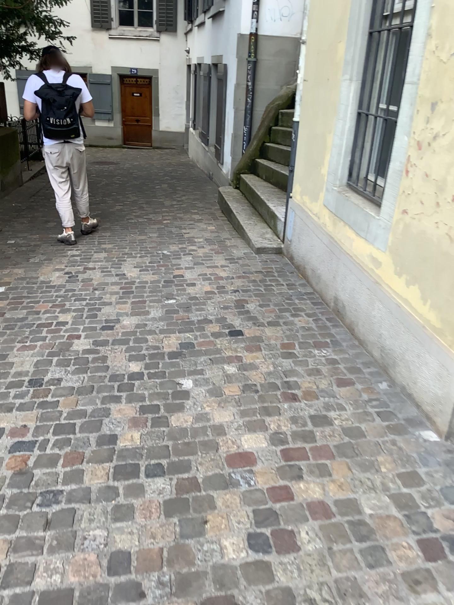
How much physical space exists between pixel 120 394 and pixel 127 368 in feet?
0.82

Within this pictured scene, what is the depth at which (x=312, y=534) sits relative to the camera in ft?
5.41

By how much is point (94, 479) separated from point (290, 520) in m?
0.75

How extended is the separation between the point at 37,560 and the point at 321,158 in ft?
10.2

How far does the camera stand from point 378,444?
2.07m

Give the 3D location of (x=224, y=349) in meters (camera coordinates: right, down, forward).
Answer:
(-0.01, 0.31, 2.86)

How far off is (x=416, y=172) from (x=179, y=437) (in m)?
1.57

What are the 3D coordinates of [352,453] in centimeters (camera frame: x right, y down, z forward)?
(51, 64, 202)

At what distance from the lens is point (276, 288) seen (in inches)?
147

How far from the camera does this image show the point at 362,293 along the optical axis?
286 cm

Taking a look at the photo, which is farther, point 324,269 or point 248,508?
point 324,269

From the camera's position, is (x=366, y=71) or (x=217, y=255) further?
(x=217, y=255)

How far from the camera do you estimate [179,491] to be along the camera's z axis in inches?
72.6

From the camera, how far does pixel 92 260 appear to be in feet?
14.6

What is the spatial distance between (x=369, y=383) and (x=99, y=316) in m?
1.75

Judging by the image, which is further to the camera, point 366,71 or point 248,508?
point 366,71

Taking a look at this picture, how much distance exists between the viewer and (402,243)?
7.84 feet

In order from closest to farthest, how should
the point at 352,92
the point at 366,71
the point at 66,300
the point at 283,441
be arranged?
the point at 283,441 < the point at 366,71 < the point at 352,92 < the point at 66,300

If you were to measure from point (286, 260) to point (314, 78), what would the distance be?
4.82 feet

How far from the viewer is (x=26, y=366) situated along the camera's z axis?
269cm

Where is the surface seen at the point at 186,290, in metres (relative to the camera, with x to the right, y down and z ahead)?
(-0.29, -0.04, 3.71)

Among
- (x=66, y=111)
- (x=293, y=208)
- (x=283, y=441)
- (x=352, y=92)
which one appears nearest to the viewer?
(x=283, y=441)

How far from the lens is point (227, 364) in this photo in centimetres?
271
